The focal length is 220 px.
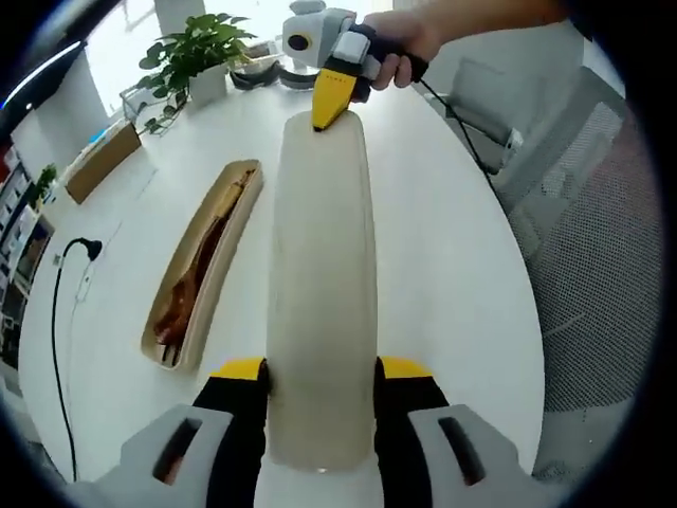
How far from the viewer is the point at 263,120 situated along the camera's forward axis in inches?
14.62

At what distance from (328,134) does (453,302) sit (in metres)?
0.157

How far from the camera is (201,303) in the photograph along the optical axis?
0.500ft

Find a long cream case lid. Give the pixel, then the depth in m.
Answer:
[321,296], 0.100 m

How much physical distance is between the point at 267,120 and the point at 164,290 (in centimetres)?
36.6

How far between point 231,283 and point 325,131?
0.142 meters

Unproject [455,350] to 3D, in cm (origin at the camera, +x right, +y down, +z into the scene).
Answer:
(9.6, 7.3, 14.2)

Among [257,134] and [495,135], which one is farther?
[495,135]

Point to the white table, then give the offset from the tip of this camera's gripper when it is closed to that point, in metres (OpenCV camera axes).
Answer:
(444, 233), offset (0.116, -0.073, 0.077)

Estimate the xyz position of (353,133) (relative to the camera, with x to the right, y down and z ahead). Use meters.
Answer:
(0.015, -0.076, 0.124)

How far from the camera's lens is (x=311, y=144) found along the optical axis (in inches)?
4.71

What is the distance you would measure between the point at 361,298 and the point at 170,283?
0.168 m

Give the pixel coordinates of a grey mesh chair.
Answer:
[603, 265]

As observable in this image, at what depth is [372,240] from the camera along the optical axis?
11.2 centimetres

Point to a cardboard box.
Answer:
(101, 164)

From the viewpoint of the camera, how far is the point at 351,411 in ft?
0.289

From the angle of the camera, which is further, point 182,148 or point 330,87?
point 182,148

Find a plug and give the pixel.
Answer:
(94,250)

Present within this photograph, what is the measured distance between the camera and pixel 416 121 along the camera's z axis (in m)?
0.347

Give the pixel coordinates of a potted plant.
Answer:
[196, 58]

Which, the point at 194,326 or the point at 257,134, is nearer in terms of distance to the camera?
the point at 194,326

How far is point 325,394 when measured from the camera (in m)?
0.089

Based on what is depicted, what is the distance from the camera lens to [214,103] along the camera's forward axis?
529 mm
